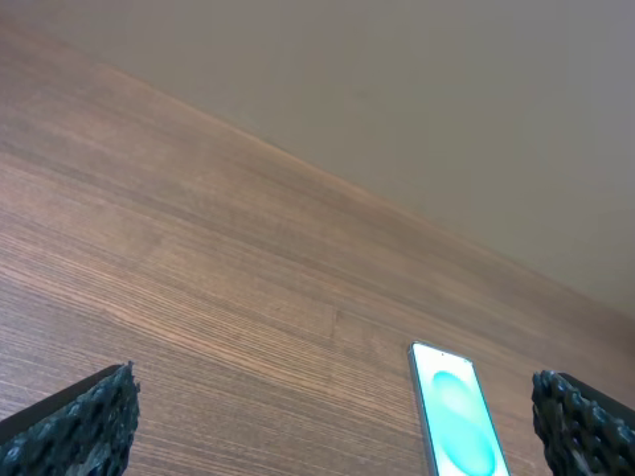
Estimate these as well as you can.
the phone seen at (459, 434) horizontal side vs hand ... Right.
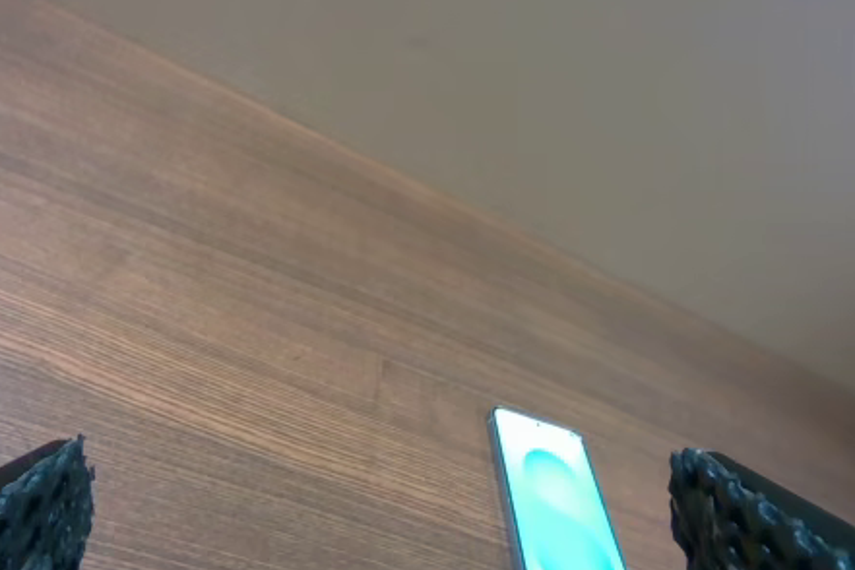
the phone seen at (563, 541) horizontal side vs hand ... Right.
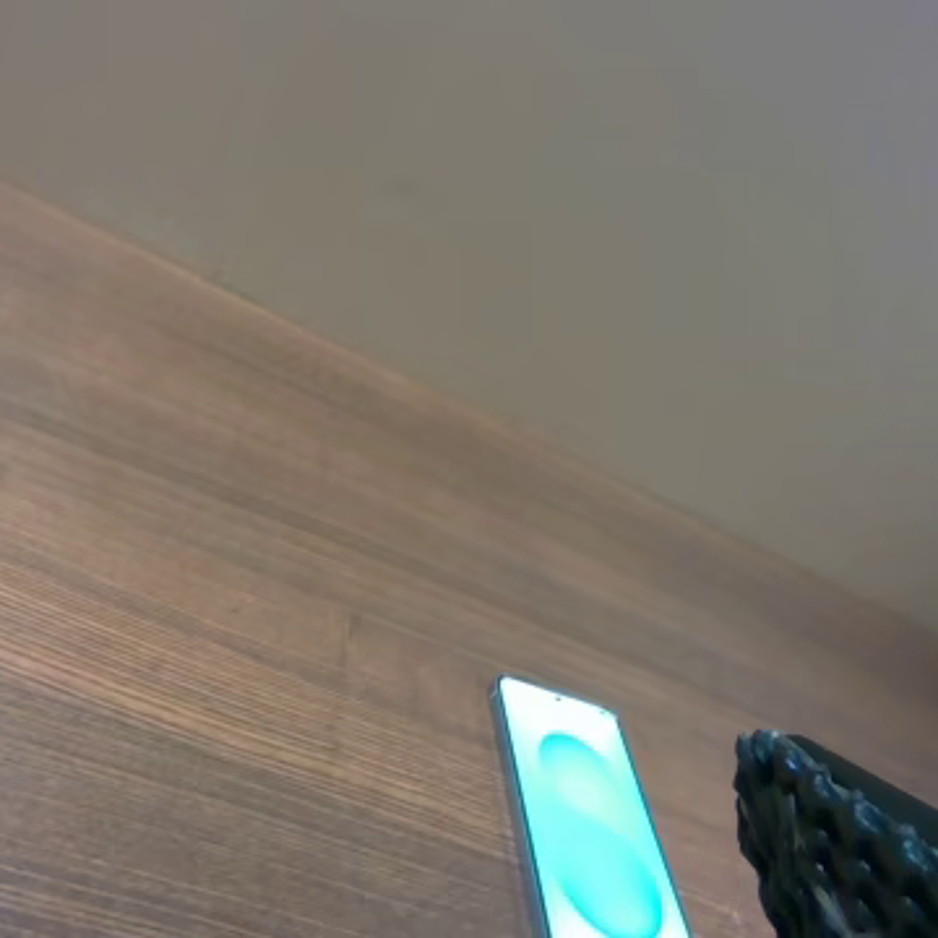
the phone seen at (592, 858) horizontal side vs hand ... Right.
